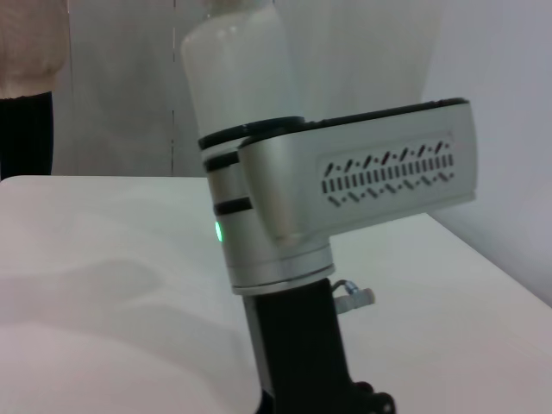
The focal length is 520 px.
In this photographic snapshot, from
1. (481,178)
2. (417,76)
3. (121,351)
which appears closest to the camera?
(121,351)

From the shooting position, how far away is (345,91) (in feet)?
3.740

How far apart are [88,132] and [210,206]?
1.010 meters

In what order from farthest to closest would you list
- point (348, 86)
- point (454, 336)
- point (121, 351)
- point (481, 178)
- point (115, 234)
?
point (348, 86), point (481, 178), point (115, 234), point (454, 336), point (121, 351)

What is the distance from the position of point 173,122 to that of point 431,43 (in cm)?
92.7

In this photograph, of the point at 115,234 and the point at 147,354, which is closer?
the point at 147,354

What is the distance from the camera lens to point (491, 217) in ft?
2.298

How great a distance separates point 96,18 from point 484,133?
1.142 metres

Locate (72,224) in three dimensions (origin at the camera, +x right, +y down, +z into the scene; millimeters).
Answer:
(-240, 19, 605)

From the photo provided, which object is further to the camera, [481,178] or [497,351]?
[481,178]

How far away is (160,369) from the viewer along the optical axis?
405mm

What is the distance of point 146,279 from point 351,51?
77.3 centimetres

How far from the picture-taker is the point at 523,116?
648 millimetres

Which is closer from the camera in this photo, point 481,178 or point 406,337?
point 406,337

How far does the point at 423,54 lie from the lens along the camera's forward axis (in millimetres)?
880

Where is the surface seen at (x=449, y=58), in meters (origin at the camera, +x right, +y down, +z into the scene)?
(0.250, -0.224, 0.785)

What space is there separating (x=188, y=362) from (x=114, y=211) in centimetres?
29.5

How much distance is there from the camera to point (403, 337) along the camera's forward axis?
0.483 meters

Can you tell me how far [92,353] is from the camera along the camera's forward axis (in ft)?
1.355

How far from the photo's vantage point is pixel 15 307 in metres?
0.454

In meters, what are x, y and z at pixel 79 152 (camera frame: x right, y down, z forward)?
(-0.608, -0.170, 1.585)

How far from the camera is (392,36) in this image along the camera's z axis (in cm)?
96.6

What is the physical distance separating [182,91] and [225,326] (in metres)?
1.194
